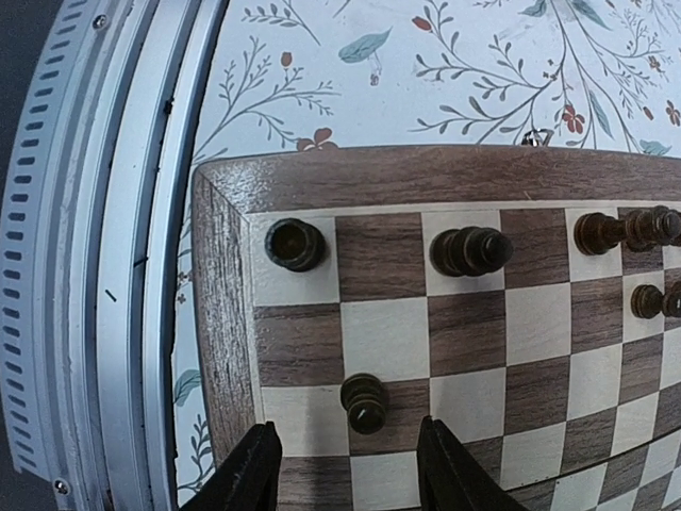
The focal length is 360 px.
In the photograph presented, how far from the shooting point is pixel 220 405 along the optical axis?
4.82 inches

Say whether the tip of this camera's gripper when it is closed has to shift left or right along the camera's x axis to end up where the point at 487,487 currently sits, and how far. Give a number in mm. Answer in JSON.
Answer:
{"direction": "right", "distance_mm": 28}

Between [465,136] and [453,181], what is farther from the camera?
[465,136]

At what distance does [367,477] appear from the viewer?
0.398ft

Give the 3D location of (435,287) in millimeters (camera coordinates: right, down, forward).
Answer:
(33, 12, 125)

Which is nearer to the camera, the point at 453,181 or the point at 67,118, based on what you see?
the point at 453,181

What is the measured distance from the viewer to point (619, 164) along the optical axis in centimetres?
12.6

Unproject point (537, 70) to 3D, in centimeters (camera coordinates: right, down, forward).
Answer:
(10.1, -9.4, 15.3)

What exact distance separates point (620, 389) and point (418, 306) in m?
0.11

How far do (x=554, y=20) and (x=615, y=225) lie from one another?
5.39 inches

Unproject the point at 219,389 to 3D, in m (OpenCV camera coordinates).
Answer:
(-0.045, 0.050, 0.123)

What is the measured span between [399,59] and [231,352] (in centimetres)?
14.7

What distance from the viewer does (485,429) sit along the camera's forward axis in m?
0.12

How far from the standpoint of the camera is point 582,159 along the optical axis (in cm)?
12.6

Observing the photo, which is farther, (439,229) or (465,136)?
(465,136)

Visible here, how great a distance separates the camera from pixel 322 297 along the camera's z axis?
4.90 inches

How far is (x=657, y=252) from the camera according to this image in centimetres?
12.5

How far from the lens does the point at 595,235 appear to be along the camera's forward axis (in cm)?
11.3

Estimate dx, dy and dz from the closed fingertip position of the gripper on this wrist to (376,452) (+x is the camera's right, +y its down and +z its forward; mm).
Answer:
(11, 23, 28)

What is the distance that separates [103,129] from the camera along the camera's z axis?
152 millimetres

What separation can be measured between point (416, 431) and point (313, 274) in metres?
0.07

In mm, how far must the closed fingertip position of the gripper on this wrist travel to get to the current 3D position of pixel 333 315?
44

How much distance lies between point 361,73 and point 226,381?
14.2cm

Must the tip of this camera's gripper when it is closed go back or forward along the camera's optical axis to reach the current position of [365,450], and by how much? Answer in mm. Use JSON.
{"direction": "forward", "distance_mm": 28}

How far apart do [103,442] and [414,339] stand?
16.9 cm
